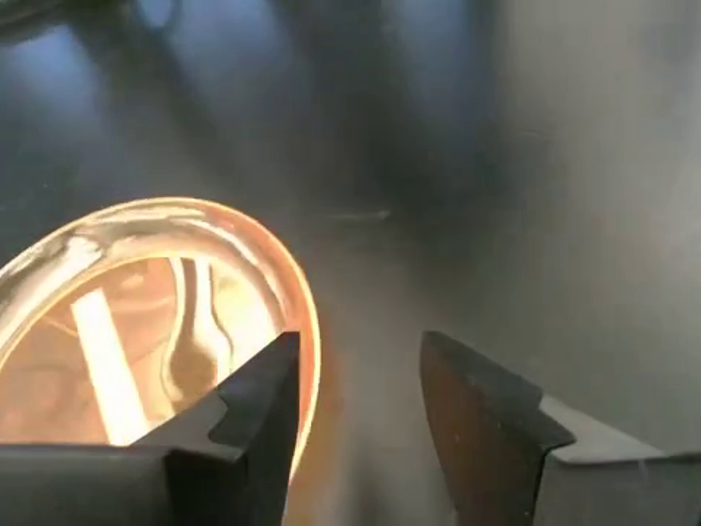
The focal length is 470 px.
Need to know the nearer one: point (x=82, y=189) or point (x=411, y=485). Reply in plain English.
Comparing point (x=82, y=189) and point (x=411, y=485), the smaller distance from the camera belongs to point (x=411, y=485).
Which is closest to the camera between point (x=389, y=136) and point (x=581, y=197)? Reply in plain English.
Of point (x=389, y=136) and point (x=581, y=197), the camera is closer to point (x=581, y=197).
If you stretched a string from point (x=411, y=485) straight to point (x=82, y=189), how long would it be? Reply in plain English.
The Euclidean distance from point (x=411, y=485) to point (x=82, y=189) measures 0.206 metres.
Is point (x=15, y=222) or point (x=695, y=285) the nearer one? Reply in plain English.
In the comparison between point (x=15, y=222) and point (x=695, y=285), the closer to the camera is point (x=695, y=285).
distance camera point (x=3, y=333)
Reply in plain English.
Point (x=3, y=333) sits 0.178 metres from the camera.
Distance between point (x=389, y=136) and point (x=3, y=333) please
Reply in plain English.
The Euclidean distance from point (x=389, y=136) to point (x=3, y=333) measures 0.181 metres.
